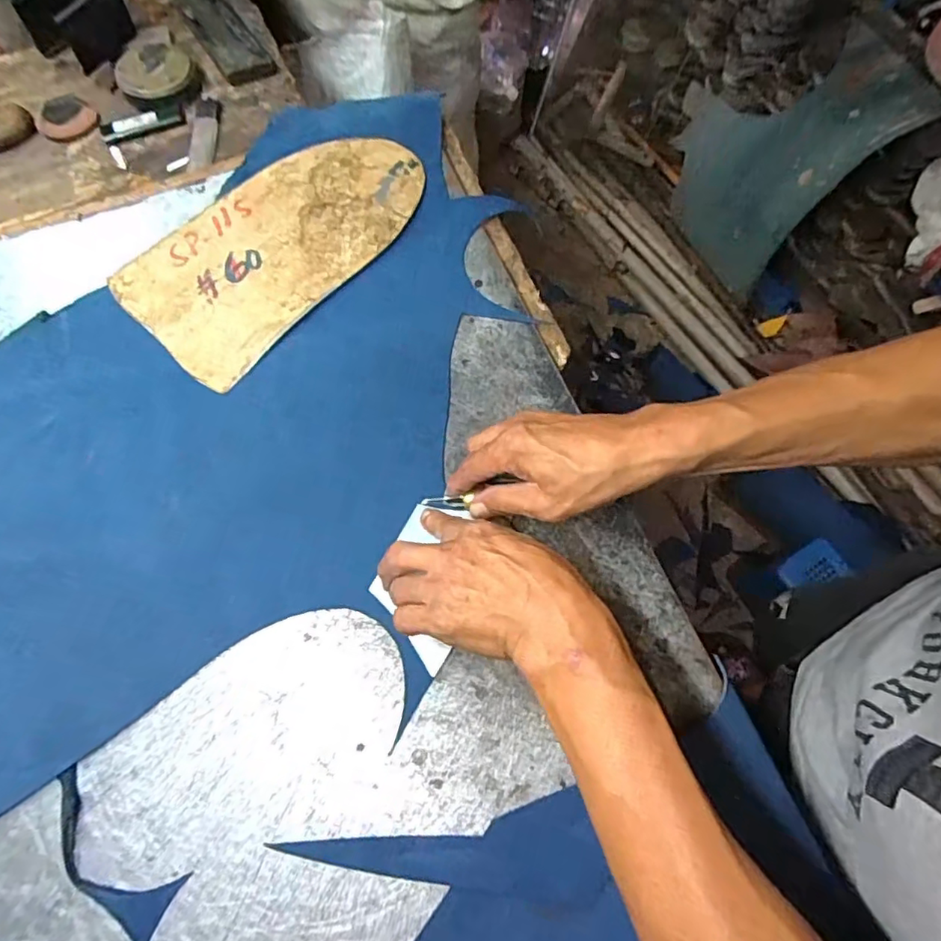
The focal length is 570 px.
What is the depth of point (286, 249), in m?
0.504
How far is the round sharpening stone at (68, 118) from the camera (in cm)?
57.6
